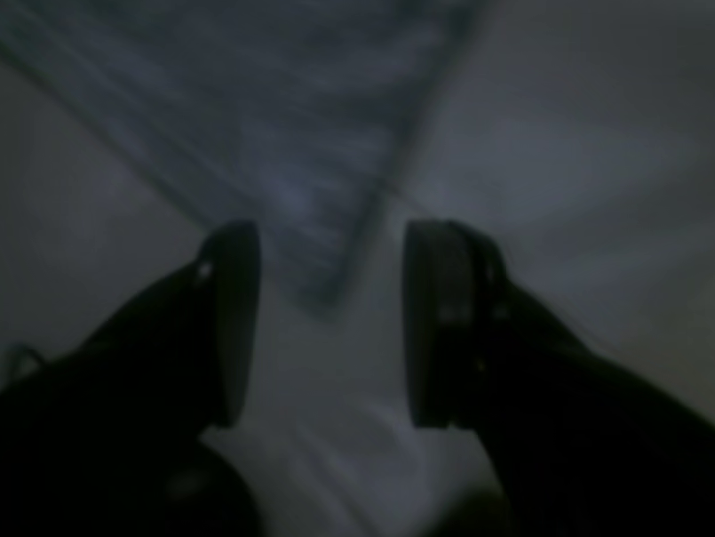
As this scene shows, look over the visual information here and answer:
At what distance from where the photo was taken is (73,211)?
0.238 meters

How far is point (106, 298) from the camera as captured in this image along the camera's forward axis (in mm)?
244

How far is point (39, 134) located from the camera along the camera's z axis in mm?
235

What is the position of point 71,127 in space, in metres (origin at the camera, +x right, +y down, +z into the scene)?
(-0.138, -0.068, 0.229)

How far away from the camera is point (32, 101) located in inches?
9.15

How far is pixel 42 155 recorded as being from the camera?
9.33 inches

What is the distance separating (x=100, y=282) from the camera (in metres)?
0.243

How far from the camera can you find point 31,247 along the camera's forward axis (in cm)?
25.5

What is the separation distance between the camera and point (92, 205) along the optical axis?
23.3 centimetres

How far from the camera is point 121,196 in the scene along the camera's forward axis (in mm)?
228
